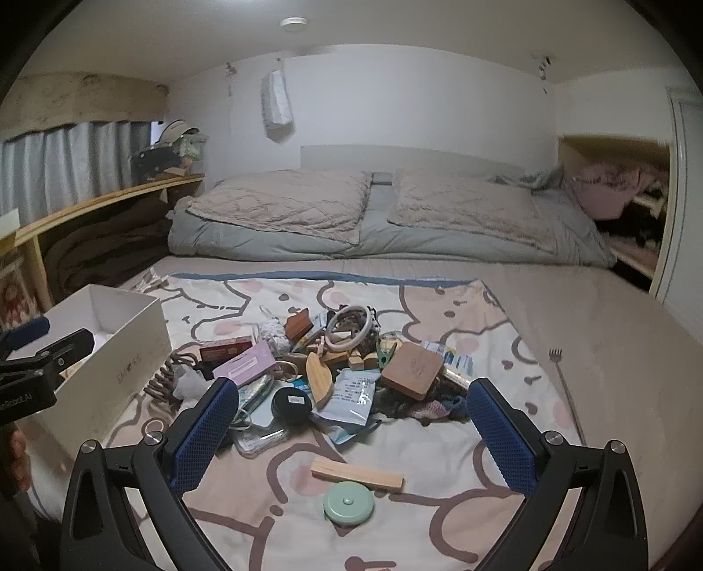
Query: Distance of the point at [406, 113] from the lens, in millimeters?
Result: 1039 mm
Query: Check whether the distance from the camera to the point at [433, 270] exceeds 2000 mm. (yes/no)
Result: No
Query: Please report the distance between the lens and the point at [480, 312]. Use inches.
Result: 21.2 in
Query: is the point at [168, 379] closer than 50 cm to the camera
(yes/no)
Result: Yes
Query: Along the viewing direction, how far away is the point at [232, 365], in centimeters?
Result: 35.7 cm
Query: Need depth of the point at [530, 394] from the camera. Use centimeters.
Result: 31.4 cm
